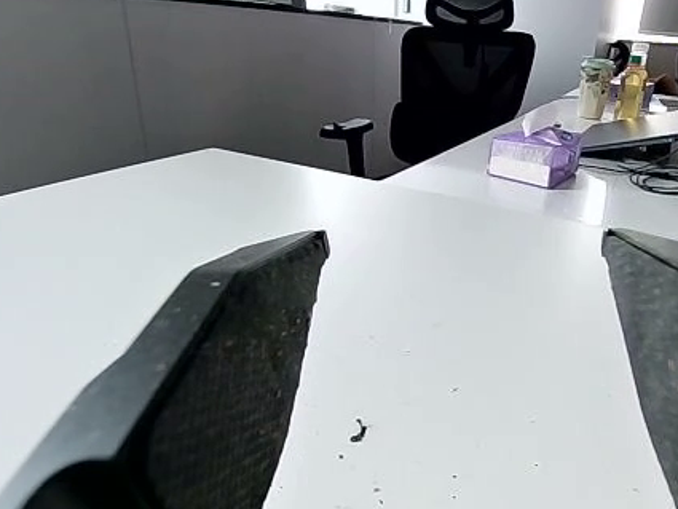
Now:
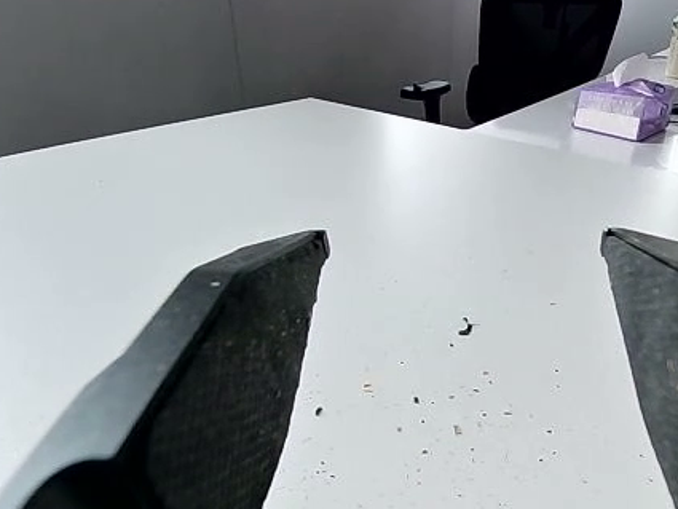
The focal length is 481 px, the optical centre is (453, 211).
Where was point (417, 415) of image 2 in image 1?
out of view
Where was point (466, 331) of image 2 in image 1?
[361, 436]
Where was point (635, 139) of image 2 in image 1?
[547, 186]
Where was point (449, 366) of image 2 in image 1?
[337, 487]
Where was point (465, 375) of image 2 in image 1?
[354, 498]
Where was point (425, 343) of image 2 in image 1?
[312, 459]
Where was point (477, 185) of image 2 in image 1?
[387, 247]
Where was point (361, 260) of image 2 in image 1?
hidden
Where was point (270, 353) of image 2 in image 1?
on the gripper
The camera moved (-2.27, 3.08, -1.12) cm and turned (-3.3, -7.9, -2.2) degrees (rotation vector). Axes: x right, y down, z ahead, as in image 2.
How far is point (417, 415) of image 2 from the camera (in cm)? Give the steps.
Match in image 1: out of view, so can't triangulate
Estimated depth ~ 20.3 cm
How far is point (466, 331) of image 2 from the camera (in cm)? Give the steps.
Match in image 1: (361, 436)
Lens distortion: small
With the camera's turn undone = (361, 436) rotated by (3.3, 7.9, 2.2) degrees = (422, 397)
Shift in y = 397 - 331 = 66 px
Pixels from centre = 397 - 211 = 186 px
Depth = (focal length * move down - pixels from centre * move ahead) / shift = (481 * 3.08 - 186 * (-1.12)) / 66 = (1481.48 - (-208.32)) / 66 = 1689.8 / 66 = 25.6 cm
